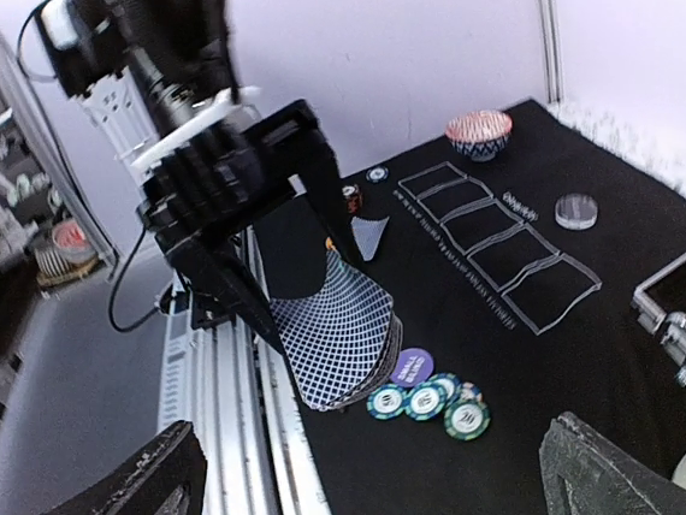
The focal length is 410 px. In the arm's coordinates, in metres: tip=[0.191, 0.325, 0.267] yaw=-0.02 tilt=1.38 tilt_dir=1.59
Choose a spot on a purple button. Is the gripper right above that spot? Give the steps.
Purple button: pixel (412, 371)
Spot straight below the gripper: below the picture
Error right in the picture ≈ -0.020 m
Error up in the picture ≈ 0.194 m
Picture right, in the arm's axes = (cos(yaw), sin(yaw)) = (cos(-0.02), sin(-0.02)) = (1.000, -0.020)
Picture up, in the arm's axes = (-sin(yaw), cos(yaw)) = (0.020, 1.000)
Move = error right · picture right + error up · picture up = -0.020 · (1.000, -0.020) + 0.194 · (0.020, 1.000) = (-0.016, 0.194) m
Target = tip + move = (0.191, 0.325) + (-0.016, 0.194) = (0.175, 0.519) m
Length of the move = √((-0.016)² + 0.194²) = 0.195 m
Lined up (within 0.02 m)? 0.195 ≥ 0.02, so no
